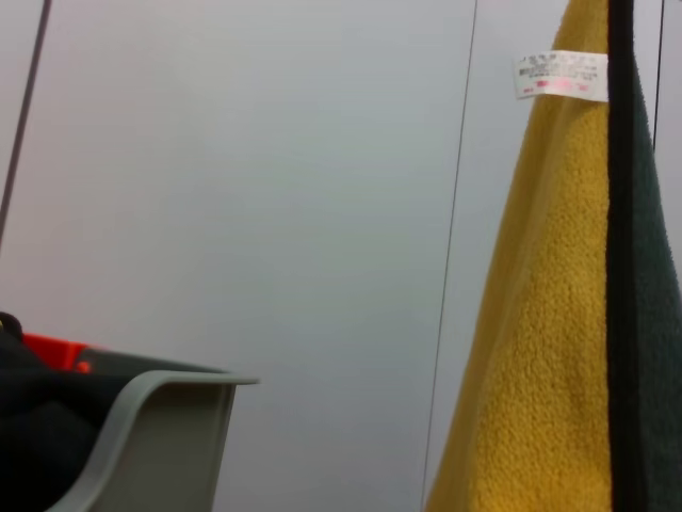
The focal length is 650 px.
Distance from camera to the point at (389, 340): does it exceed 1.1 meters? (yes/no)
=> No
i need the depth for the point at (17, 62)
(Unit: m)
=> 0.394 meters
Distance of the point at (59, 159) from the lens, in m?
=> 0.410 meters
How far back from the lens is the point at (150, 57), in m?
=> 0.453 meters
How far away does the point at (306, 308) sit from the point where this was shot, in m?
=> 0.527 meters
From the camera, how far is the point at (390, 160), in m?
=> 0.597 meters
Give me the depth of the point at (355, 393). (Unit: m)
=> 0.553 meters
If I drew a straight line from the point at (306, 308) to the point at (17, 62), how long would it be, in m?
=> 0.267 meters
